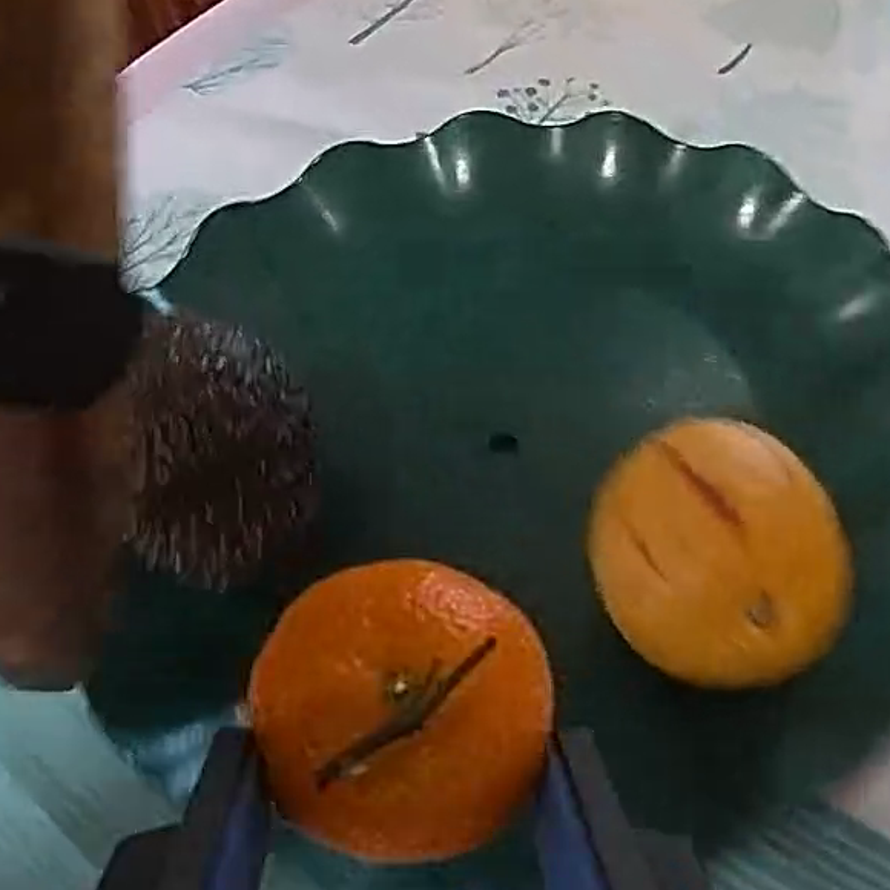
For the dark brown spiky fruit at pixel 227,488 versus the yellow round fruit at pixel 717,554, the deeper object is the dark brown spiky fruit.
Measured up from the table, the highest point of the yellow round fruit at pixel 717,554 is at 0.057 m.
